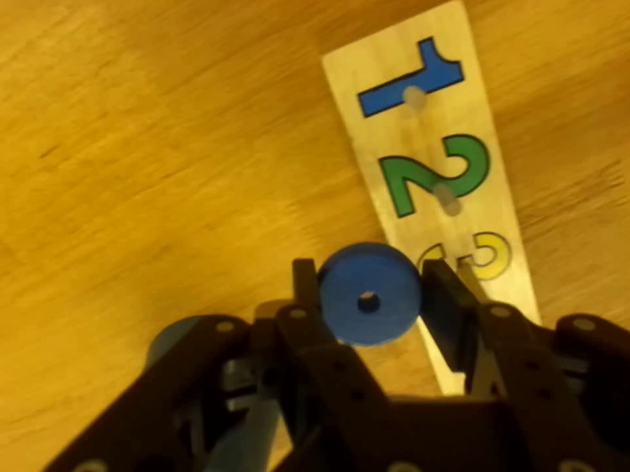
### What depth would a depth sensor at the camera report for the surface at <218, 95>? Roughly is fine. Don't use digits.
One hundred ninety-seven millimetres

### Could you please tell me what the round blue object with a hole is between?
The black gripper's jaws

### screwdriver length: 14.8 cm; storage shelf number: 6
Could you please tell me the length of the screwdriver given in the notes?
14.8 cm

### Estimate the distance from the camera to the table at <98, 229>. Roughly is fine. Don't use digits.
Two hundred twenty-two millimetres

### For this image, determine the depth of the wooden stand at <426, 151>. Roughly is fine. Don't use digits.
Two hundred five millimetres

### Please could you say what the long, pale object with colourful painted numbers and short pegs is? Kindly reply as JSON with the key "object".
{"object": "wooden peg board"}

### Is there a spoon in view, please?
No, there is no spoon in view.

